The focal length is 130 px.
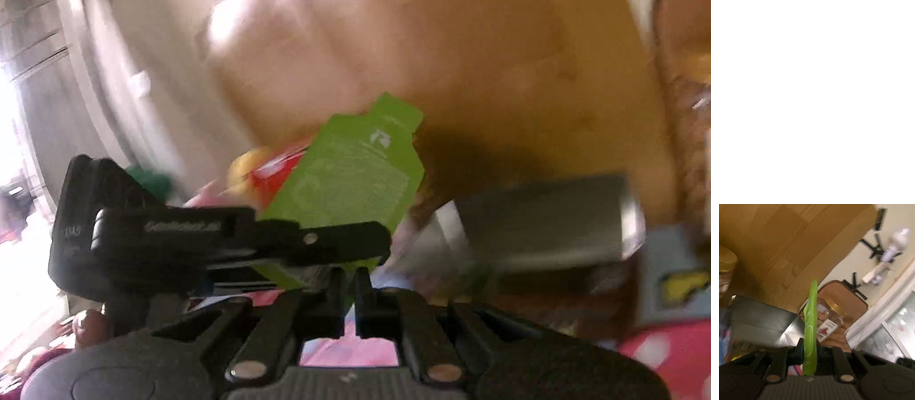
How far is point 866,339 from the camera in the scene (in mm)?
658

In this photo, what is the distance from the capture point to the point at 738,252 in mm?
256

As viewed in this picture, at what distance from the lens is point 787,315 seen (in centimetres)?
33.9

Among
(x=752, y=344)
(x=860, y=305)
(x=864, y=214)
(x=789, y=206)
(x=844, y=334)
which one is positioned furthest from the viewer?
(x=844, y=334)

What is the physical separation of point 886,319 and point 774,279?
597 mm

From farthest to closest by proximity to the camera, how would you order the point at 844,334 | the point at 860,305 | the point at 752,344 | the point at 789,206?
the point at 844,334, the point at 860,305, the point at 789,206, the point at 752,344

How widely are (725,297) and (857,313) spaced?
0.595m

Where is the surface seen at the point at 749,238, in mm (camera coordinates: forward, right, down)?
(246, -164, -162)

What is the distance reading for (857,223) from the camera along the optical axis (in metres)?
0.323

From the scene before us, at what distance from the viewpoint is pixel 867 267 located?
1.543 ft

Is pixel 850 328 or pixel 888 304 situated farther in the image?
pixel 850 328

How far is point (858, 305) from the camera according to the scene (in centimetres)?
58.2

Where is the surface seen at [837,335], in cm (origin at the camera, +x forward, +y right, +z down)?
(63.2, 10.9, 17.5)

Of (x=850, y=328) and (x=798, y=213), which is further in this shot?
(x=850, y=328)

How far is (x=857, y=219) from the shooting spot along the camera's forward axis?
1.037ft

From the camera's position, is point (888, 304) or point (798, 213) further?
point (888, 304)

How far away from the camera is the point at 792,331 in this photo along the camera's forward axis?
0.354 meters

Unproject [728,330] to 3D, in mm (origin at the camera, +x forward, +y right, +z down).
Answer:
(166, -147, 44)

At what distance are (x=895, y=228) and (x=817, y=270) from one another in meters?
0.390

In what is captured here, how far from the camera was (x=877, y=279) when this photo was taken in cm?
43.2

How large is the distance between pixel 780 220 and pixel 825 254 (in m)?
0.171

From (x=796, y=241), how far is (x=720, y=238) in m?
0.204

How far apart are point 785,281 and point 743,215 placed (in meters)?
0.238
